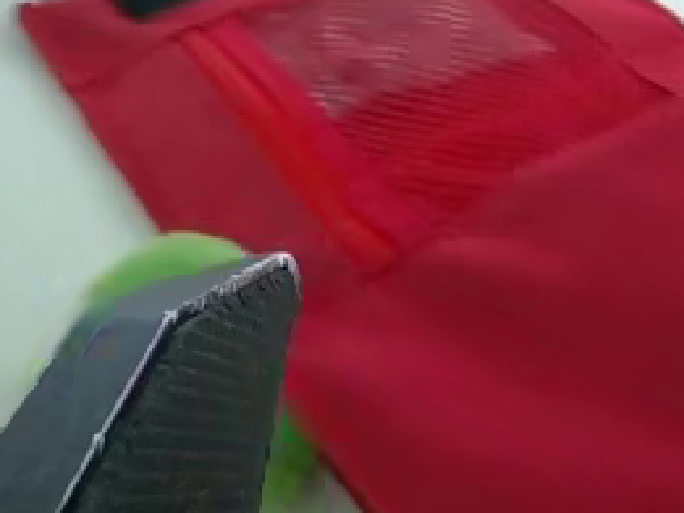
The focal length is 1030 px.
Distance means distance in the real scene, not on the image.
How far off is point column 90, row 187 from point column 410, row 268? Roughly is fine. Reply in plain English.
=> About 10 cm, straight-line.
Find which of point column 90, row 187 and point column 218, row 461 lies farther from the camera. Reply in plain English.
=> I think point column 90, row 187.
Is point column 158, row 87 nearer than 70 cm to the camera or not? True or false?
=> true
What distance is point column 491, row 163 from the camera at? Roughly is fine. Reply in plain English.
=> It's about 28 cm away.
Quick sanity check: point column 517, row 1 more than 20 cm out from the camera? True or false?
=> true
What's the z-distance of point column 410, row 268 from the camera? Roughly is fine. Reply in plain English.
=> 25 cm.
